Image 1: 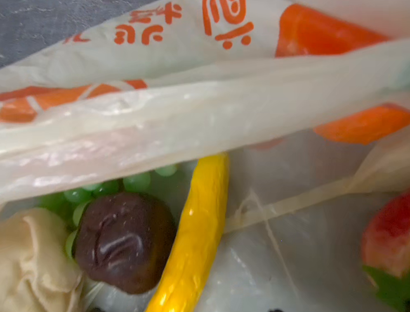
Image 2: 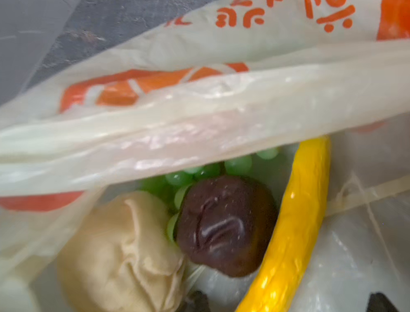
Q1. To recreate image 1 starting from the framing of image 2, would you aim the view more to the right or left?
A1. Right

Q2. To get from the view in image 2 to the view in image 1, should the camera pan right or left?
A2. Right

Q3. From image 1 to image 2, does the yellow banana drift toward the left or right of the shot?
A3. Right

